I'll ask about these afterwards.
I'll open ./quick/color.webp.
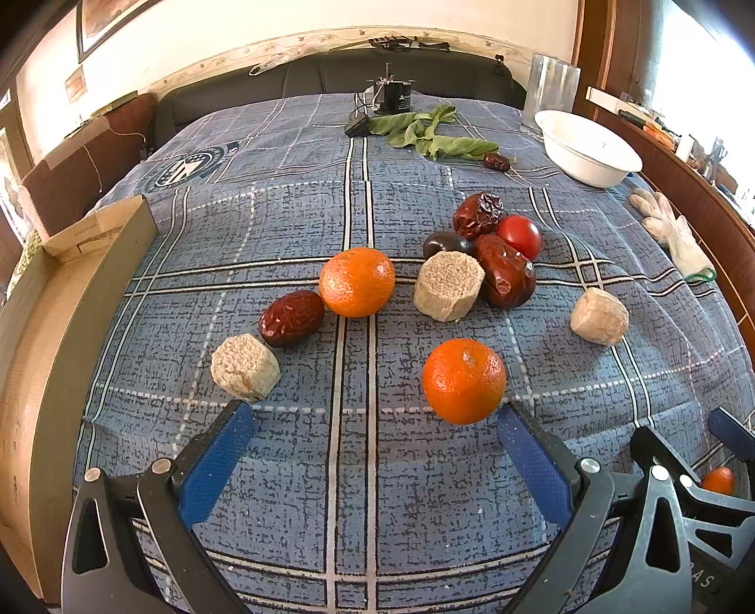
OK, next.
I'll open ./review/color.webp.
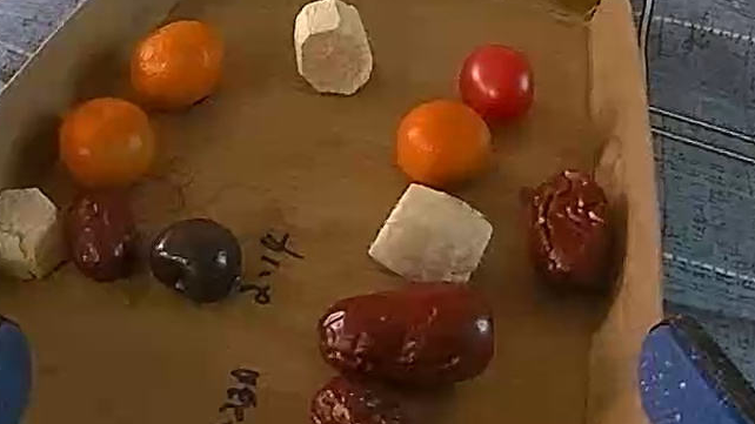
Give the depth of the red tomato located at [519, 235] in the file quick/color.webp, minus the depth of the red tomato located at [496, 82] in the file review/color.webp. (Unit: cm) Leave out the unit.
-12
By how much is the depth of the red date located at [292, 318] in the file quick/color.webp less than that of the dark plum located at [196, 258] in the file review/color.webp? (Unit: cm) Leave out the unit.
8
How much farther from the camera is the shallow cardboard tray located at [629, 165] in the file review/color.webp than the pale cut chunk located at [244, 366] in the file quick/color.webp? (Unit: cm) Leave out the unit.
13
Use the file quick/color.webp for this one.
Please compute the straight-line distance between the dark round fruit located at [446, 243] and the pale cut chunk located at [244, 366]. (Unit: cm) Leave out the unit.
12
